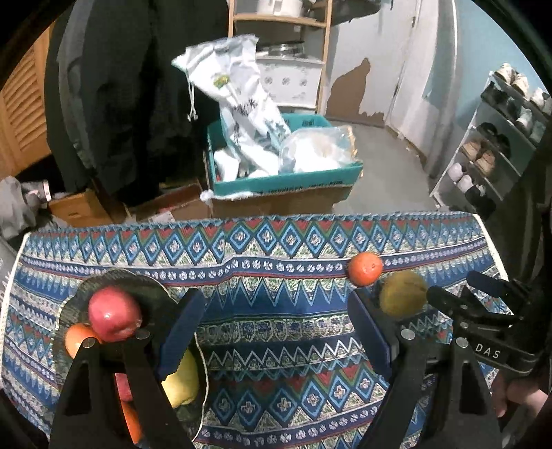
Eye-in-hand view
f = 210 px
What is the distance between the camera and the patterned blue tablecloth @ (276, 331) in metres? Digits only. 0.212
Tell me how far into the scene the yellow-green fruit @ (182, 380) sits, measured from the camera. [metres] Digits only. 0.137
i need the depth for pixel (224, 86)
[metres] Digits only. 0.330
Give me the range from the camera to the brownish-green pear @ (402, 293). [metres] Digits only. 0.205
